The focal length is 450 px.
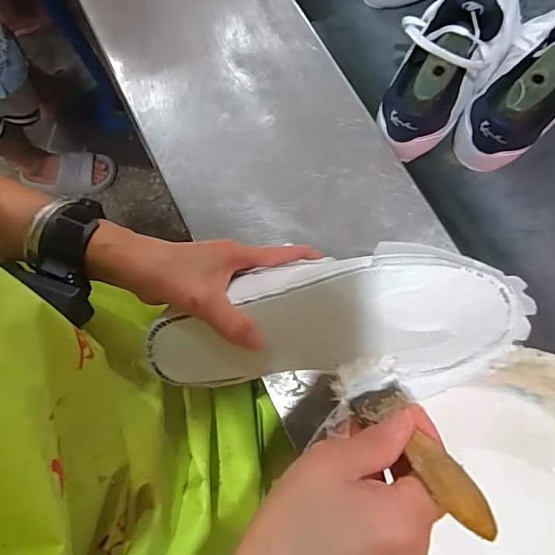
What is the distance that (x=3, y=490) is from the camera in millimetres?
182

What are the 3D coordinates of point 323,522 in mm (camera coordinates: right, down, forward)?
(21, 115, 233)

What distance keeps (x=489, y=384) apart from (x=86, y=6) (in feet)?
2.09

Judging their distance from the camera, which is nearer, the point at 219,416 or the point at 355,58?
the point at 219,416

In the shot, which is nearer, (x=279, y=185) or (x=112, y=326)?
(x=112, y=326)

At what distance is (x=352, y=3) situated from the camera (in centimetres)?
56.2

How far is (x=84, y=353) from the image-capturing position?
0.940 feet

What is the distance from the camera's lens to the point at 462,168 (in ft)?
1.71

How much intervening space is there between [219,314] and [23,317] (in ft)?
0.44

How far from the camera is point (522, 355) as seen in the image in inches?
14.40

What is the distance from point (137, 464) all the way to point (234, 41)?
0.46 meters

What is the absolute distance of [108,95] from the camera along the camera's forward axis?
4.011ft

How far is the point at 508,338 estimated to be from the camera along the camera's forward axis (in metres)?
0.33

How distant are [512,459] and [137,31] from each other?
0.61 meters

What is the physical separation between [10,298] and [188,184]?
0.29 metres

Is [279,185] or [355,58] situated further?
[355,58]

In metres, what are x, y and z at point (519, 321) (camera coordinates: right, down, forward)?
(0.166, 0.028, 0.327)

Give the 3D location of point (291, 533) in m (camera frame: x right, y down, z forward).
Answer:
(0.005, 0.120, 0.232)

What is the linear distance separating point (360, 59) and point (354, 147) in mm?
163

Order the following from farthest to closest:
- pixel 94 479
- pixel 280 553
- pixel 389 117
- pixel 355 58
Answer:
pixel 355 58 → pixel 389 117 → pixel 94 479 → pixel 280 553

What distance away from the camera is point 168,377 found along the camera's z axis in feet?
1.22

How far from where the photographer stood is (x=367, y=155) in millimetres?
489

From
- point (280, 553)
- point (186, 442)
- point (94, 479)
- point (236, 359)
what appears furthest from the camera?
point (186, 442)
